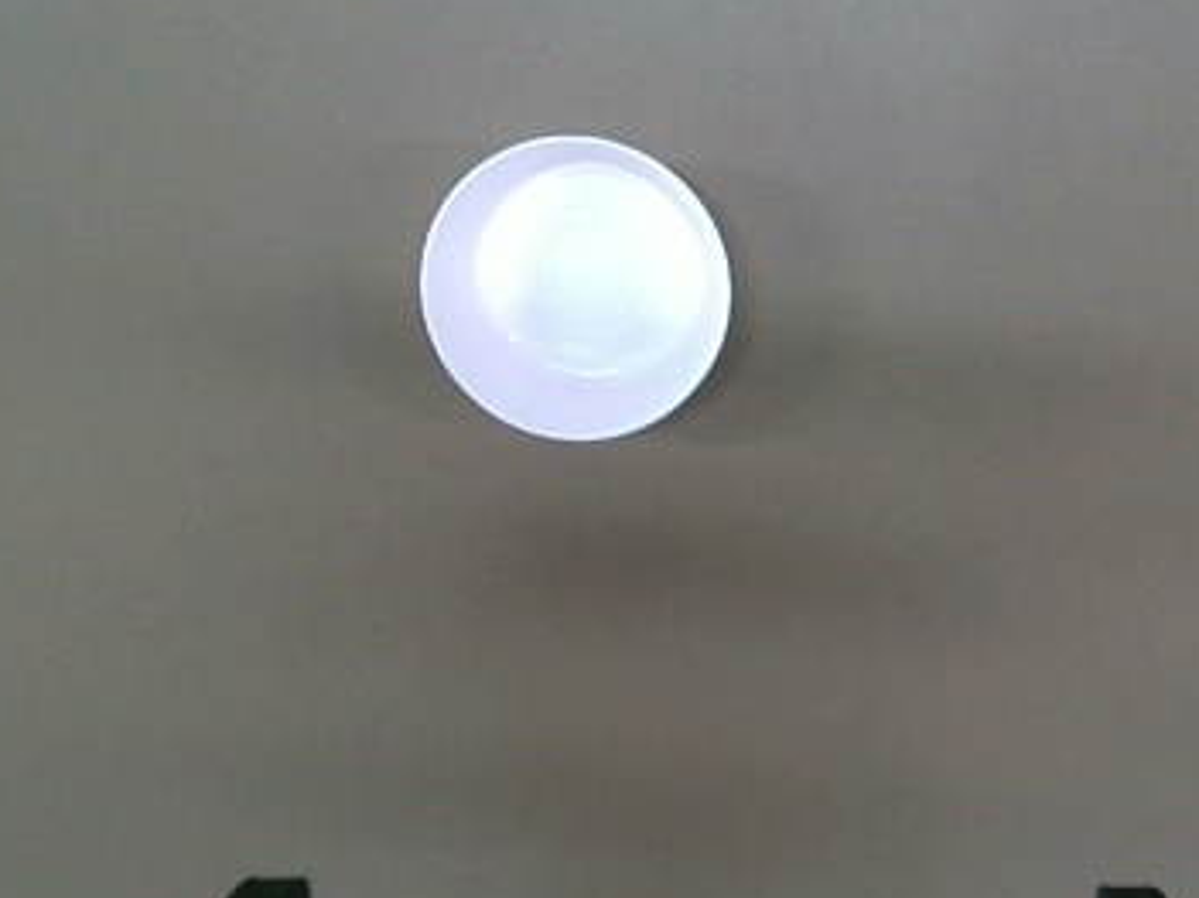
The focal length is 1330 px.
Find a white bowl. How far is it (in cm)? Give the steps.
Position in the image: (572, 268)
Endpoints: (421, 288), (729, 288)
Apparent size = 729 - 421 = 308 px
Real size ≈ 12.3 cm
Depth = focal length × real size / apparent size = 1330 × 12.3 / 308 = 53.1 cm
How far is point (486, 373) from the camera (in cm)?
54.6
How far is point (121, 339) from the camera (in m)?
0.559
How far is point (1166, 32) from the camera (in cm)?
53.4
